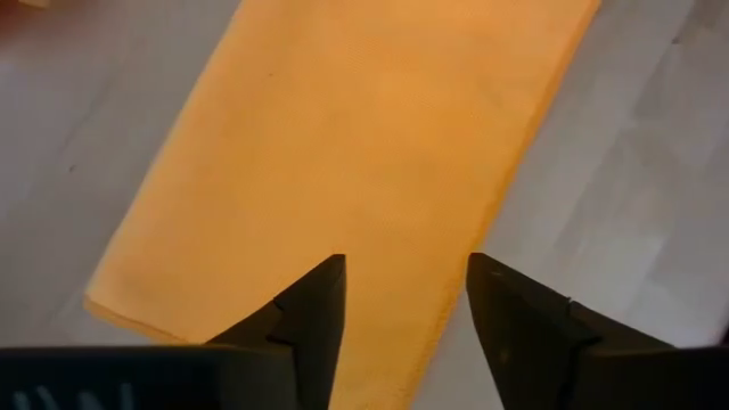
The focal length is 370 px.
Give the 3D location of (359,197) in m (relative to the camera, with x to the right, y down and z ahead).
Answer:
(-0.004, -0.006, 0.180)

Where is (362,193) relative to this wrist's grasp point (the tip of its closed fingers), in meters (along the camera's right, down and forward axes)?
(-0.013, -0.027, 0.071)

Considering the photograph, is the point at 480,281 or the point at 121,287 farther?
the point at 121,287

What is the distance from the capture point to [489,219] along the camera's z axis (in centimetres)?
18.1

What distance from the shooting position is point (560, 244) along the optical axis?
18.1cm

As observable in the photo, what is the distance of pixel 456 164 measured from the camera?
182mm

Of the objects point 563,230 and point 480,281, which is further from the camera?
point 563,230

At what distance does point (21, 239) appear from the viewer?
0.577 feet

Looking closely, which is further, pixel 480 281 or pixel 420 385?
pixel 420 385

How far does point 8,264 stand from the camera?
17.4 centimetres

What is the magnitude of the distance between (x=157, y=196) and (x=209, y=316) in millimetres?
63

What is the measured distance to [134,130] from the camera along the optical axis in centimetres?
18.2

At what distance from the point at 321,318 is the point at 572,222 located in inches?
6.13

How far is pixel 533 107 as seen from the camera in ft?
0.61

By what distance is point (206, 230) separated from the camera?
177mm

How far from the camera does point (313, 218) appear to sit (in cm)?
17.9

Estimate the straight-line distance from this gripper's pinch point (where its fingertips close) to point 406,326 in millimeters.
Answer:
75

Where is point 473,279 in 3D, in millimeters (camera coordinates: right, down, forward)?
(28, 18, 97)

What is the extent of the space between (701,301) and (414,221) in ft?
0.49

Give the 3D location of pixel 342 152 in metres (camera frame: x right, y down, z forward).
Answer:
(-0.013, -0.028, 0.182)

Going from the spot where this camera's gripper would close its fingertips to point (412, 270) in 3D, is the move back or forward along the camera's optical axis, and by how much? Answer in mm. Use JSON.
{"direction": "forward", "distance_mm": 67}

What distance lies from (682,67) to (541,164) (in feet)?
0.31

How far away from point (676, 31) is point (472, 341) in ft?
0.64

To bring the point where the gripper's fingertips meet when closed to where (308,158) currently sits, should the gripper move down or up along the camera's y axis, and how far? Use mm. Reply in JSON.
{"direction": "up", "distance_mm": 44}

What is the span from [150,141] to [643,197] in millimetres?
248
